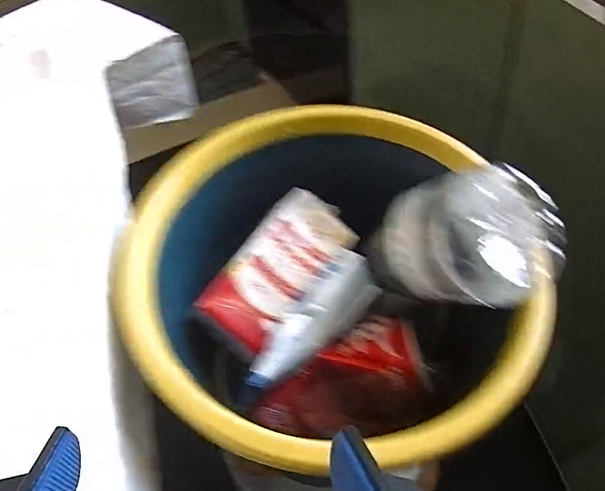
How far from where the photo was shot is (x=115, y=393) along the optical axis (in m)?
0.203

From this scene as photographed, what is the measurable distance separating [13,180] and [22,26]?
237 mm

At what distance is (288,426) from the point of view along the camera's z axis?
25.4cm

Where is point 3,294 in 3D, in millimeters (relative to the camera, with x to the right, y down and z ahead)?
(-127, 18, 168)

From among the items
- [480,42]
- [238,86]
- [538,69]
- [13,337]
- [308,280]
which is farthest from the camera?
[238,86]

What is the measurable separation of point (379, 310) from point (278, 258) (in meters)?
0.072

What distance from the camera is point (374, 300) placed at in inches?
11.53

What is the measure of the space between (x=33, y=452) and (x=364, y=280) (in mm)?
216

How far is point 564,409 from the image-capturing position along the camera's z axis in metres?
0.644

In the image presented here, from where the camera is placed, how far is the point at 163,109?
1.811ft

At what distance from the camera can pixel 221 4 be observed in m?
1.539

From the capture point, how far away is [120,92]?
1.670 ft

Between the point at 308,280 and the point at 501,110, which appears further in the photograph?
the point at 501,110

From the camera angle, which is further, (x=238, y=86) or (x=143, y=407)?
(x=238, y=86)

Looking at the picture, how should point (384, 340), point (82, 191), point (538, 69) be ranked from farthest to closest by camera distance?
1. point (538, 69)
2. point (384, 340)
3. point (82, 191)

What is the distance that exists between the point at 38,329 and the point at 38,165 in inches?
4.29

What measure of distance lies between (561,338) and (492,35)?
431 millimetres

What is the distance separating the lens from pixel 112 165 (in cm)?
31.0

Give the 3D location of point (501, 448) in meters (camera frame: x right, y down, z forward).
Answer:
(0.400, 0.361, 0.772)

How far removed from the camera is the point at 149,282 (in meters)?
0.238

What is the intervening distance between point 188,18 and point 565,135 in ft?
4.704

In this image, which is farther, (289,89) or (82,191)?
(289,89)

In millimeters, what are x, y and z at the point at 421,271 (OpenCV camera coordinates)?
(63, 12, 237)
